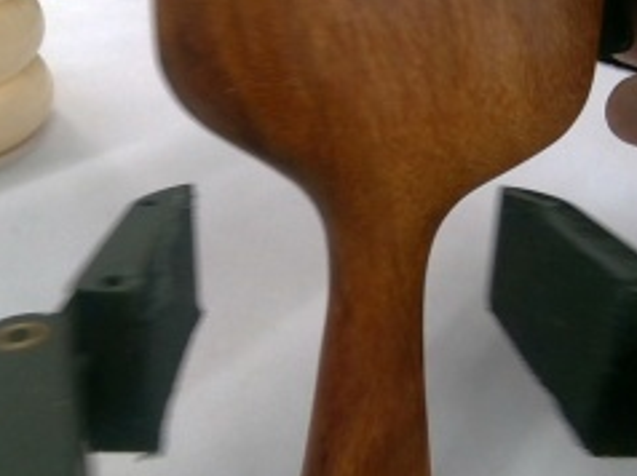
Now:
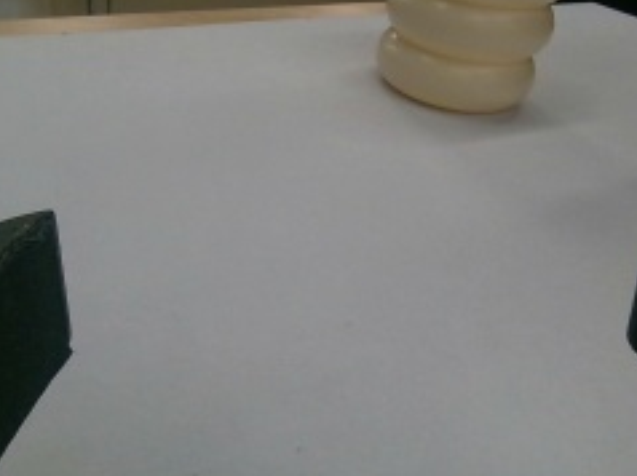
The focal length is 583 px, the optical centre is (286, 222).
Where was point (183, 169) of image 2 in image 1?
out of view
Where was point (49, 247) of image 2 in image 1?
on the gripper
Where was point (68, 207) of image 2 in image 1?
out of view
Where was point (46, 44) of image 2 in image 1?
out of view
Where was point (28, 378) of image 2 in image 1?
on the gripper
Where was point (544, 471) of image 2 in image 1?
out of view
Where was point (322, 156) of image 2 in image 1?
out of view
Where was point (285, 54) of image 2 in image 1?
out of view
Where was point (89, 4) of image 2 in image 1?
out of view
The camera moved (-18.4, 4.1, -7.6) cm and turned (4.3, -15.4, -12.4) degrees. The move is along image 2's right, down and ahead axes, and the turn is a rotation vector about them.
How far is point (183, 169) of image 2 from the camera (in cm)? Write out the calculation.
Same point in image 1: out of view, so can't triangulate
Depth by eye ~ 27.6 cm
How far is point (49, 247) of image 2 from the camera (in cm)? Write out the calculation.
Same point in image 1: it moves with the camera, so can't triangulate
Depth by eye ~ 8.6 cm
